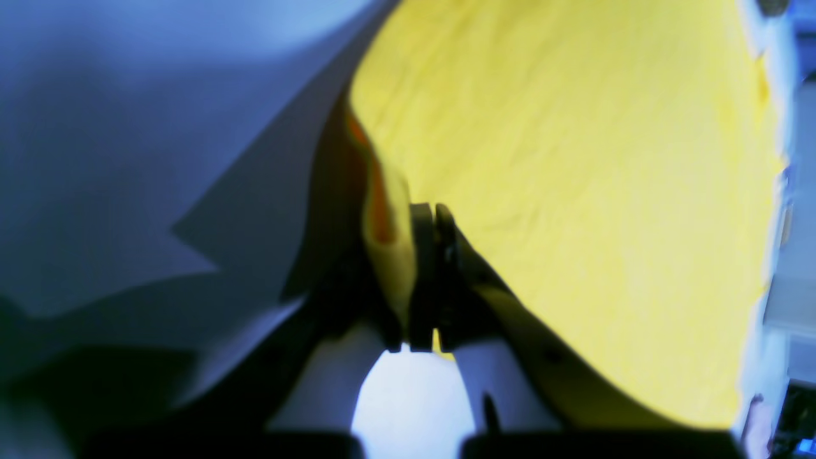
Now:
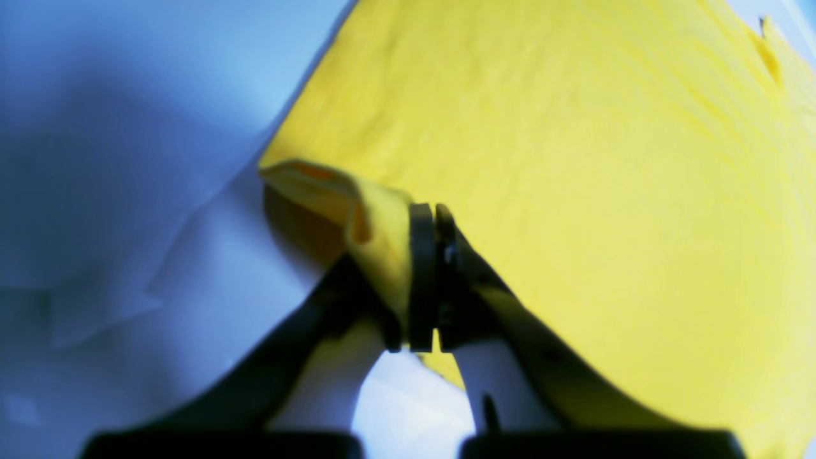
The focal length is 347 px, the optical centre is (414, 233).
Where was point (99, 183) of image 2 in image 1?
out of view
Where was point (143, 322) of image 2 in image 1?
[129, 127]
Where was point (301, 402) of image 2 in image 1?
on the gripper
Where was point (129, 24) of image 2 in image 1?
out of view
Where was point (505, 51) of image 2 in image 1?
out of view
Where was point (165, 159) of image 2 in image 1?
out of view
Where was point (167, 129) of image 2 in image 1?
out of view
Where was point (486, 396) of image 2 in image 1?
on the gripper
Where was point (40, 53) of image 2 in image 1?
out of view
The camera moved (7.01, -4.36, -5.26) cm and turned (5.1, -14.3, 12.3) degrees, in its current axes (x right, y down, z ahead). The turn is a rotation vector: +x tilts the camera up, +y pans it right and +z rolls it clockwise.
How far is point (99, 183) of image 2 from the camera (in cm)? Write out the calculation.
Match in image 1: out of view, so can't triangulate
Estimated depth ~ 14.9 cm
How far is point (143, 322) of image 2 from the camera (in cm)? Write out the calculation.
Match in image 1: (129, 127)
Lens distortion: small
Corrected for the turn = (129, 127) rotated by (-5.1, 14.3, -12.3) degrees = (244, 217)
Disparity in y = 217 - 322 = -105 px
Pixels from centre = 217 - 233 = -16 px
Depth = (focal length * move down - pixels from centre * move ahead) / disparity = (347 * (-4.36) - (-16) * (-5.26)) / (-105) = (-1512.92 - 84.16) / (-105) = -1597.08 / (-105) = 15.2 cm
